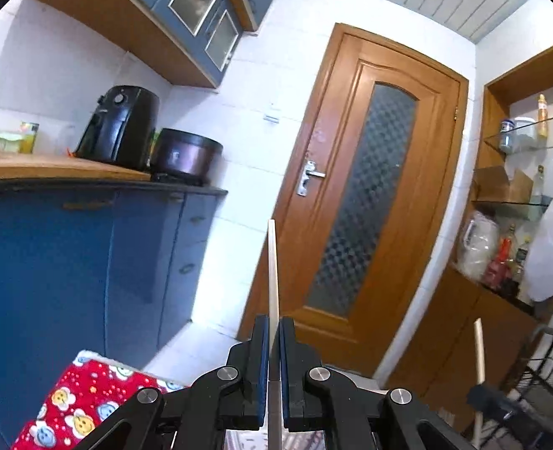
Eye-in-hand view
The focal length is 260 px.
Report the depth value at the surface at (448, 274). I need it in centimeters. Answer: Looks like 104.2cm.
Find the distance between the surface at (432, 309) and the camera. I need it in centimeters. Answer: 106.2cm.
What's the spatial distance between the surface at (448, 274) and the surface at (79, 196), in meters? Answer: About 1.410m apart.
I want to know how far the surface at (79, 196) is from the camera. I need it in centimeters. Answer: Roughly 40.9cm from the viewpoint.
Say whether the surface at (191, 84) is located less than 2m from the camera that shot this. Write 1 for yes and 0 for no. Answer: 1
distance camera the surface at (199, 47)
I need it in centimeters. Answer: Estimated at 90.4cm.
